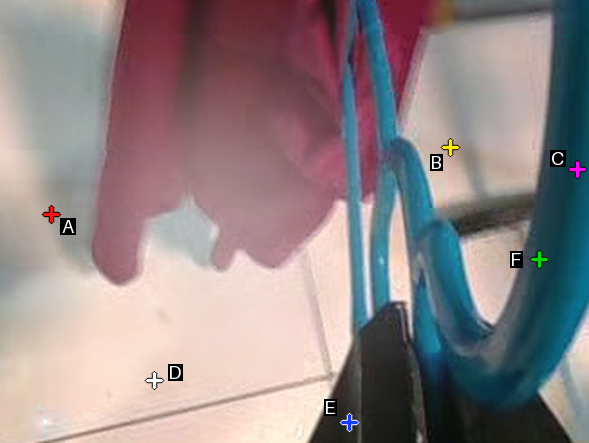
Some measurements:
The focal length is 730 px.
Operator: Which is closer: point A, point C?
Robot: point C
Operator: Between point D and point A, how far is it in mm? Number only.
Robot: 216
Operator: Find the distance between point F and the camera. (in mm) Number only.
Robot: 54
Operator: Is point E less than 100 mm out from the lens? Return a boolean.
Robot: True
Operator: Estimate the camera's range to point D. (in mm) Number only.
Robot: 803
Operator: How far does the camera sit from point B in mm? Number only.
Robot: 939
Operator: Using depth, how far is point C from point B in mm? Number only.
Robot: 909
